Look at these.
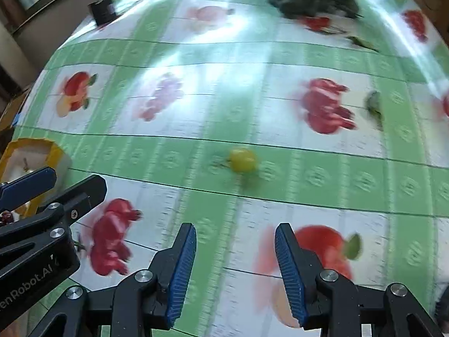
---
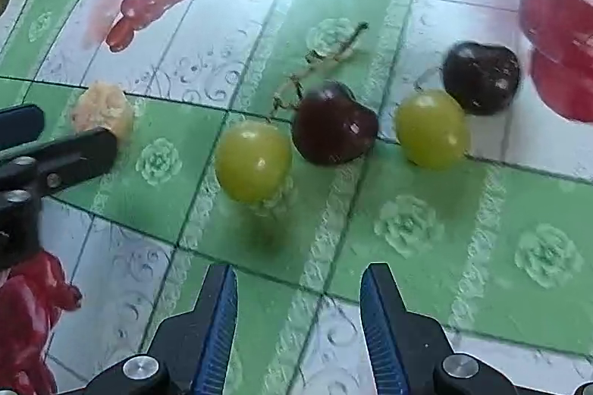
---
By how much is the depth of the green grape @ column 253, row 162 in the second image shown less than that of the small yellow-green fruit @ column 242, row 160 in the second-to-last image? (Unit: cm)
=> 6.8 centimeters
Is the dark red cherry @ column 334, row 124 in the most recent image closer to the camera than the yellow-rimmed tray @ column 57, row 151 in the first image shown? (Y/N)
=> Y
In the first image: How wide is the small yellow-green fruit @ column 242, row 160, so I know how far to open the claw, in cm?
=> 2.8 centimeters
